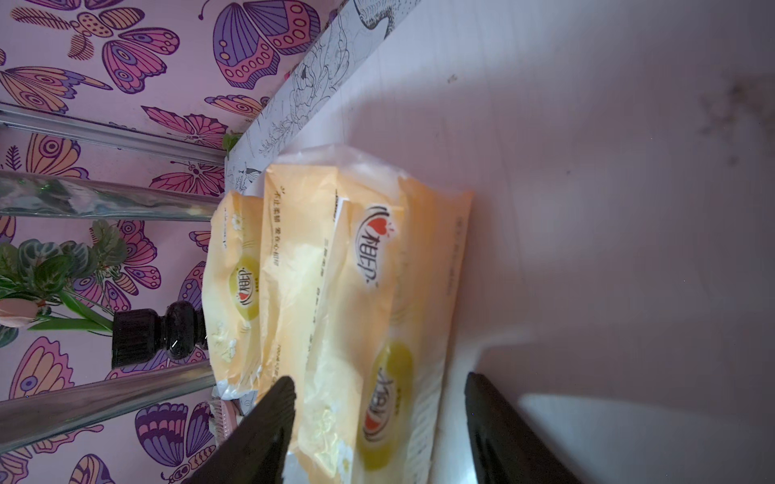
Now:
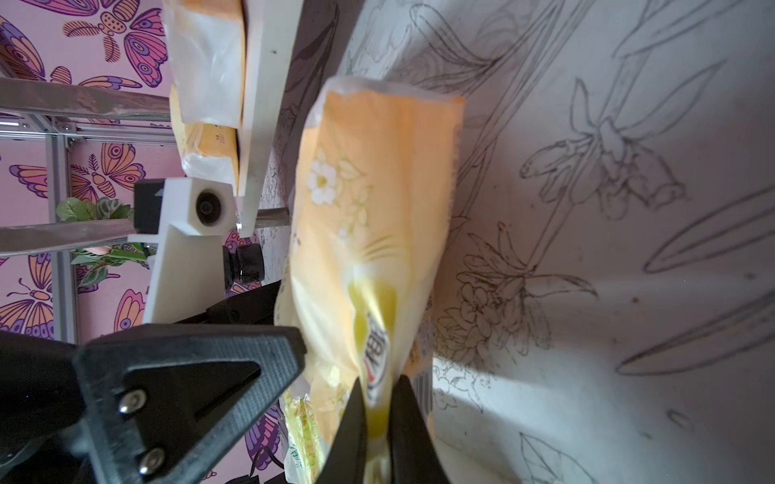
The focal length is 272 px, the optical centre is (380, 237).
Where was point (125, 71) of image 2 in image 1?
[94, 71]
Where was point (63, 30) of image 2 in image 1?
[11, 12]
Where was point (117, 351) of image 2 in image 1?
moved
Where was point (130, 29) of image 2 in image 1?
[118, 37]
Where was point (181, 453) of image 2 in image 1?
moved
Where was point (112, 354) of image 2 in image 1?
moved
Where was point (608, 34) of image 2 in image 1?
out of view
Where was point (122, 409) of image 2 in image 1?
out of view
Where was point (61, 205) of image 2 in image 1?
out of view
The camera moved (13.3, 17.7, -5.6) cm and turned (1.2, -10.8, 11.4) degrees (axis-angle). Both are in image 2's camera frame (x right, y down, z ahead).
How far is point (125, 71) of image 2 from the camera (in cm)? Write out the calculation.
Match in image 1: (94, 71)
Lens distortion: small, but non-square pixels can throw off triangulation
Depth by eye ≈ 56.9 cm
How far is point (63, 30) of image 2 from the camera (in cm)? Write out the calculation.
Match in image 1: (11, 12)
Lens distortion: small, but non-square pixels can throw off triangulation
Depth by eye ≈ 47.2 cm
